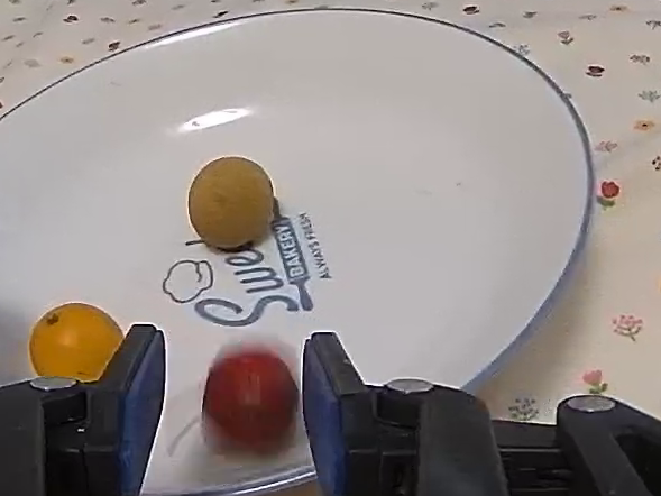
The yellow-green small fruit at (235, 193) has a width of 2.6 cm.
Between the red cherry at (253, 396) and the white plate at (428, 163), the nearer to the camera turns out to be the red cherry.
